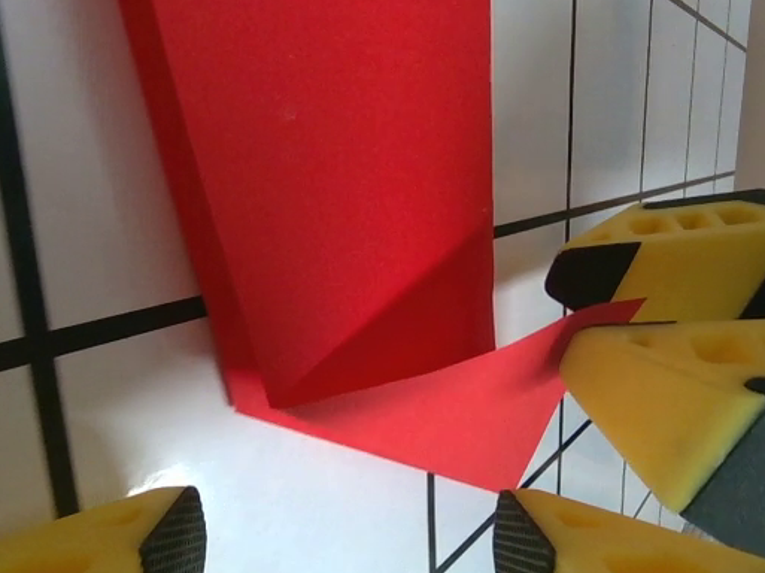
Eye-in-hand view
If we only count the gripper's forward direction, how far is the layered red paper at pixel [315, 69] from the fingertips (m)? Around 0.053 meters to go.
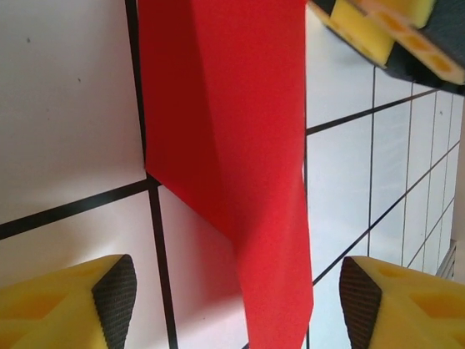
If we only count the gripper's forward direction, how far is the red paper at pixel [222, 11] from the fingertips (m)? Around 0.064 meters to go.
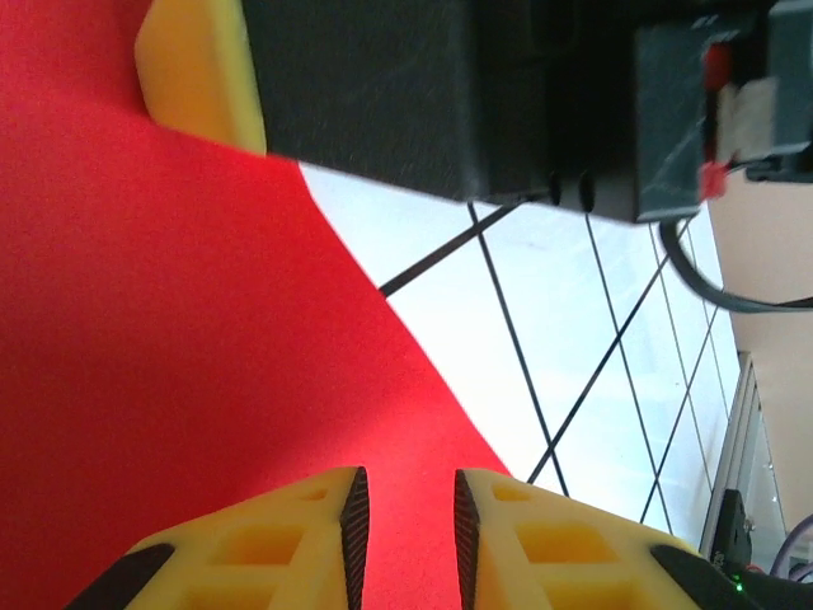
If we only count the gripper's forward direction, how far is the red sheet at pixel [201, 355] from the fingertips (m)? Around 0.022 meters to go.
